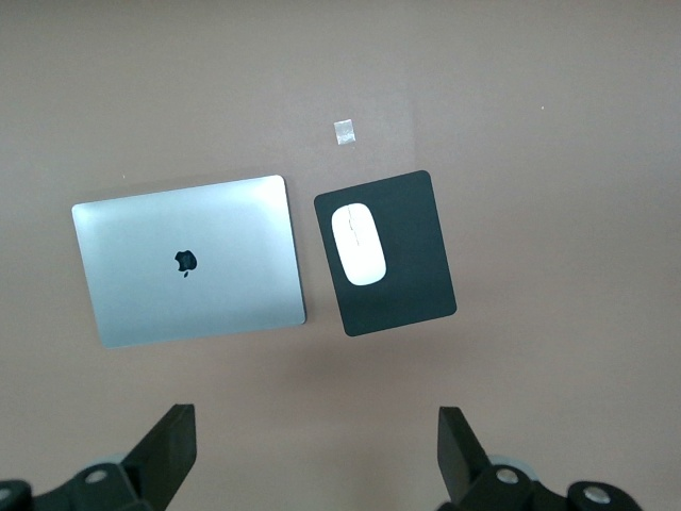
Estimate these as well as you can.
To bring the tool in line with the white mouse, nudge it right.
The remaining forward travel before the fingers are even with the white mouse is 41.4 cm.
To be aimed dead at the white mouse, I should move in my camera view up.
